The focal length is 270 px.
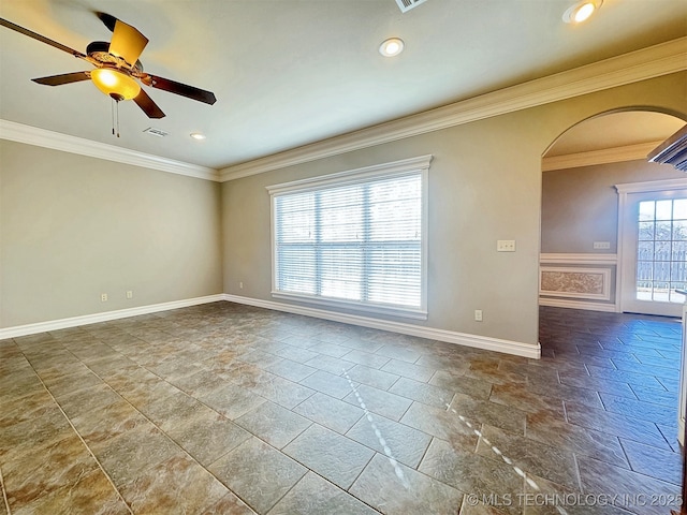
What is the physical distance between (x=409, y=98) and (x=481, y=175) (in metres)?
1.19

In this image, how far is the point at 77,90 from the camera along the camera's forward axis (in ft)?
9.06

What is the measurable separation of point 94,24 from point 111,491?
302 cm

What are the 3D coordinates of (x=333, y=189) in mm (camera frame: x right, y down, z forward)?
(-163, -1091, 4270)

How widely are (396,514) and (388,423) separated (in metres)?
0.64

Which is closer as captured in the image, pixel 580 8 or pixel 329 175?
pixel 580 8

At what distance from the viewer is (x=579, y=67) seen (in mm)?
2459

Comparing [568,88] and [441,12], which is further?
[568,88]

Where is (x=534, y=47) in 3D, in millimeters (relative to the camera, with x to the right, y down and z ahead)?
(1576, -1736, 2207)

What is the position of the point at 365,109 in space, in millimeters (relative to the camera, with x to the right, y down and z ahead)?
(266, -1785, 3227)

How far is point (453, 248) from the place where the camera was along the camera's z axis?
3.26m

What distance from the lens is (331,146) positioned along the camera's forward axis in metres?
4.16

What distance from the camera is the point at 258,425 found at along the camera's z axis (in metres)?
1.82

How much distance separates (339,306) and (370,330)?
2.33 ft

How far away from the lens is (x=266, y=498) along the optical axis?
1.28m

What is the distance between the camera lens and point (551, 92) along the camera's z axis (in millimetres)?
2643

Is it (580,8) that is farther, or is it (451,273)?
(451,273)

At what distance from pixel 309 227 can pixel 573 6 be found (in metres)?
3.74

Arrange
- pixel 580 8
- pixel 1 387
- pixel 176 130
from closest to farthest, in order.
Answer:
pixel 580 8
pixel 1 387
pixel 176 130

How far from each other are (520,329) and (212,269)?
5658 millimetres

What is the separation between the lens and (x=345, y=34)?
2076mm

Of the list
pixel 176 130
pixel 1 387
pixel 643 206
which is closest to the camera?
pixel 1 387

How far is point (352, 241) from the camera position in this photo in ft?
13.5
